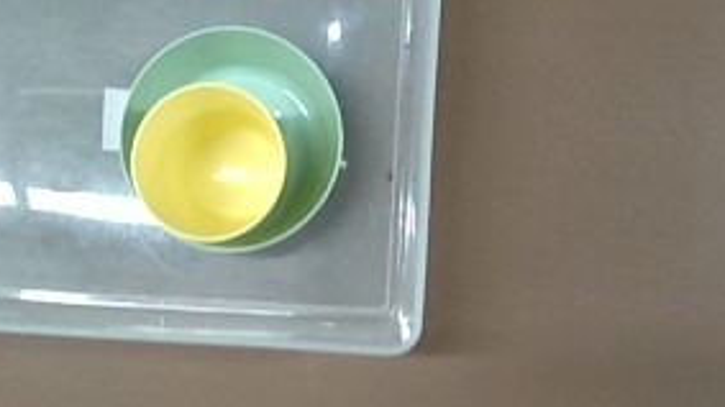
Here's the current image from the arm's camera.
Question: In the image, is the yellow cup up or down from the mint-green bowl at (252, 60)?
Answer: Down

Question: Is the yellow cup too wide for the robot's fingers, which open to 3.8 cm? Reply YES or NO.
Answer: YES

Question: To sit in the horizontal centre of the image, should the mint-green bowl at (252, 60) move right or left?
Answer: Right

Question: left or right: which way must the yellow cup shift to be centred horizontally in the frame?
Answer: Right

